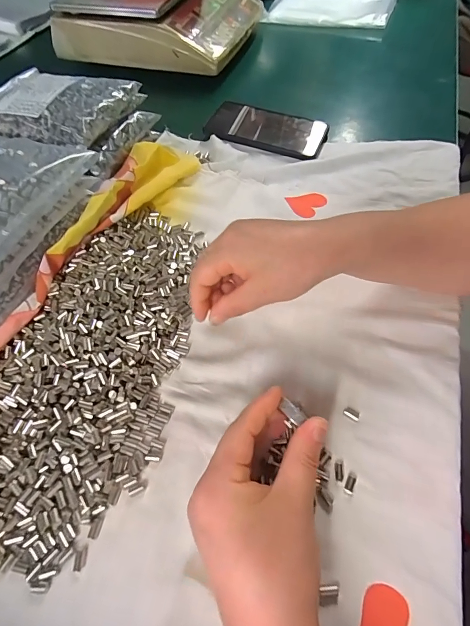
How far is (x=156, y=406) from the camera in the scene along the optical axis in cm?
30.9

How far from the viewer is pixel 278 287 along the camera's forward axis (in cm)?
26.4

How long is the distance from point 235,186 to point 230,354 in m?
0.216

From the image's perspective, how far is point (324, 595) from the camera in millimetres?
251

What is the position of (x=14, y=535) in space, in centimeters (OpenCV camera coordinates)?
(-14.8, 14.5, 27.1)

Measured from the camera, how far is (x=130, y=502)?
28.0cm

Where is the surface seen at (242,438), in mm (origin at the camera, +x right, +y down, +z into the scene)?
(4, 71, 231)

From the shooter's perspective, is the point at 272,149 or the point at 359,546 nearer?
the point at 359,546

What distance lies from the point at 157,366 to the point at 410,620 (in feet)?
0.741

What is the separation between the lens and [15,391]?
0.976 ft

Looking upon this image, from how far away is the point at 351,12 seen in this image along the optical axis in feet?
2.143

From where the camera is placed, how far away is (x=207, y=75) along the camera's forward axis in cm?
55.8

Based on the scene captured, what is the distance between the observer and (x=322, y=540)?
264mm

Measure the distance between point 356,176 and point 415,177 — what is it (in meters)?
0.067

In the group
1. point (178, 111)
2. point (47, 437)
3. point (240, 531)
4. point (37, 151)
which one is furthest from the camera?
point (178, 111)

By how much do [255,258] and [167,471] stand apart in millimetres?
167

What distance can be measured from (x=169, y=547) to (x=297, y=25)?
0.862 metres

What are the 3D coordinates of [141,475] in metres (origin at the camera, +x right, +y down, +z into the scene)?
(-0.068, 0.114, 0.287)

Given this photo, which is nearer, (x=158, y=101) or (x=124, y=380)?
(x=124, y=380)

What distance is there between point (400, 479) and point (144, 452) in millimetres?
182

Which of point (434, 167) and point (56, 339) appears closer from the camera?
point (56, 339)

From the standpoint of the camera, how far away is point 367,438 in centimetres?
29.2

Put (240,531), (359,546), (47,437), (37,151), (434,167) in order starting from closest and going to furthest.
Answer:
(240,531) < (359,546) < (47,437) < (37,151) < (434,167)
